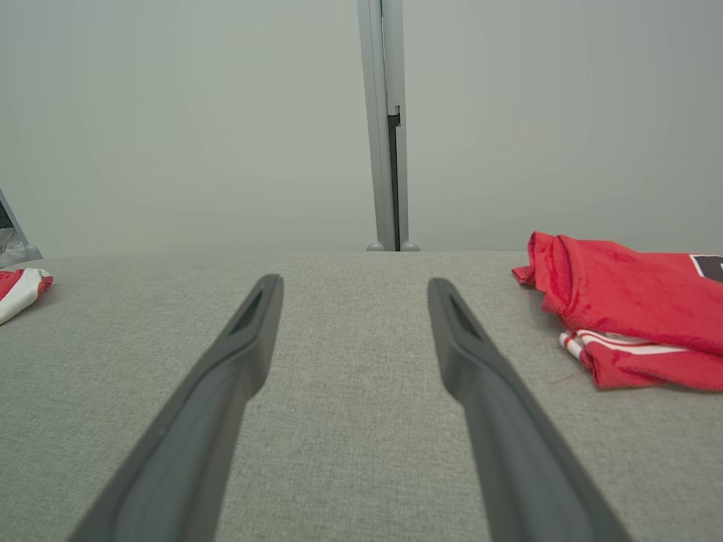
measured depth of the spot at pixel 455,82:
584 mm
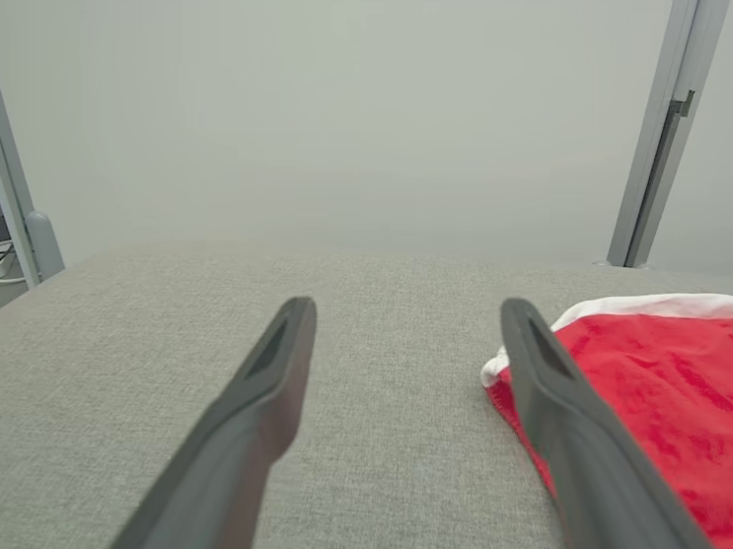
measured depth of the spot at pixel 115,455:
251 mm
